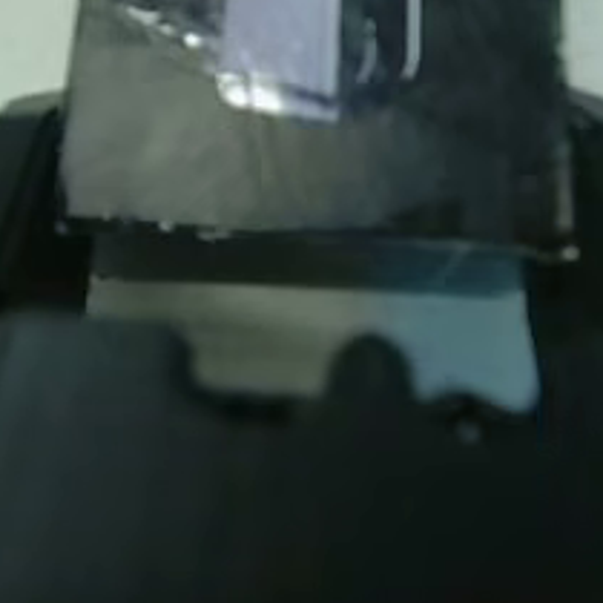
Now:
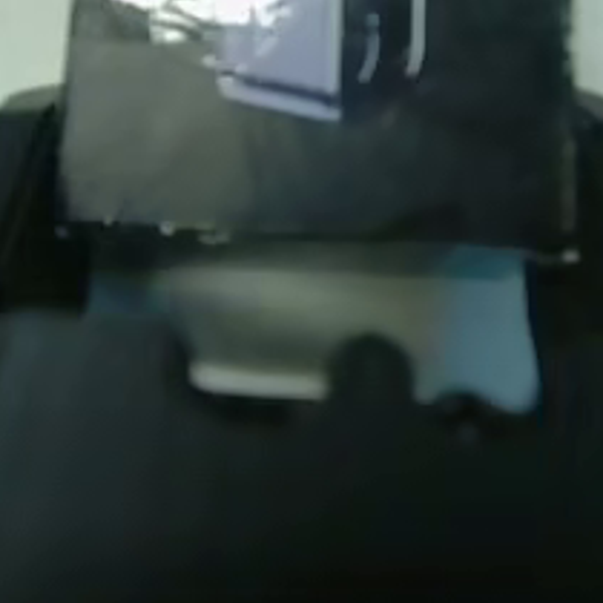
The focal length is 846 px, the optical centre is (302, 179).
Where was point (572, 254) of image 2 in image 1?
on the gripper
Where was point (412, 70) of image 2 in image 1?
moved
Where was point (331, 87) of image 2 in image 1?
moved
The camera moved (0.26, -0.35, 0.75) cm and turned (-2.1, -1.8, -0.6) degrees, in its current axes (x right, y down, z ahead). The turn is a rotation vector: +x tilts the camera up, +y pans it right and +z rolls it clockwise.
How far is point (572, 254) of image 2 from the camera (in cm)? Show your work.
Same point in image 1: it moves with the camera, so can't triangulate
Depth by eye ~ 8.7 cm
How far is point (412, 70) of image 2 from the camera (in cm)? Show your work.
Same point in image 1: it moved, so can't triangulate
Depth by eye ~ 9.1 cm
